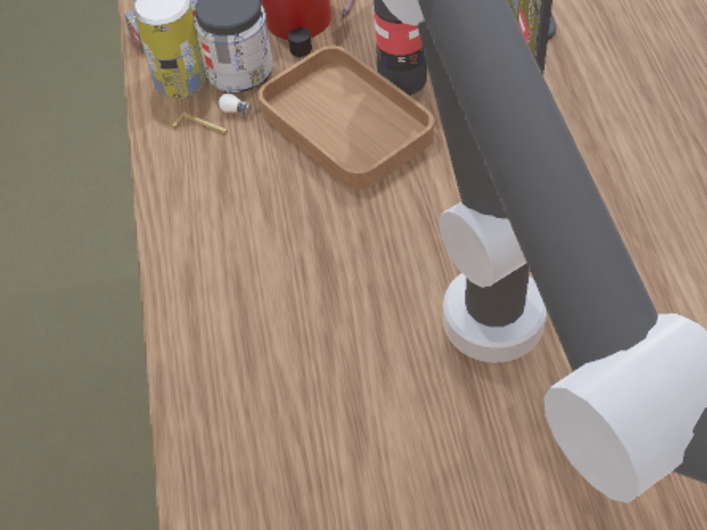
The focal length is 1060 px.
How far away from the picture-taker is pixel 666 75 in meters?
1.281

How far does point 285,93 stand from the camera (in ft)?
4.257

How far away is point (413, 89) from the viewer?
1.282 meters

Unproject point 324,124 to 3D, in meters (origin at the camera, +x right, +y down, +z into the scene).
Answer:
(-0.035, -0.166, 1.261)

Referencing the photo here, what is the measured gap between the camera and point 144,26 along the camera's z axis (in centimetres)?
122.0

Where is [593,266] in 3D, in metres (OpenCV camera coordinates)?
(0.143, 0.001, 0.635)

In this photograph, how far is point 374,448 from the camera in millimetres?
1002

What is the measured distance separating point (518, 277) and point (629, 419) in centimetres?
41.2

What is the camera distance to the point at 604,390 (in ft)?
1.909

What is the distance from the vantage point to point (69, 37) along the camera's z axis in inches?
105.34

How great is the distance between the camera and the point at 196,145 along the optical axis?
125.7 centimetres

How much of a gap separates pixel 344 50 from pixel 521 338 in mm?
466

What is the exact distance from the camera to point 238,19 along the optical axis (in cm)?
122.9

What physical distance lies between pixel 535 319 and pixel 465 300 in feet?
0.231

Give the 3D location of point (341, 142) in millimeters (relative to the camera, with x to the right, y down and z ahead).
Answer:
(-14, -143, 1242)

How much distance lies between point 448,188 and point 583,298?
1.890 feet
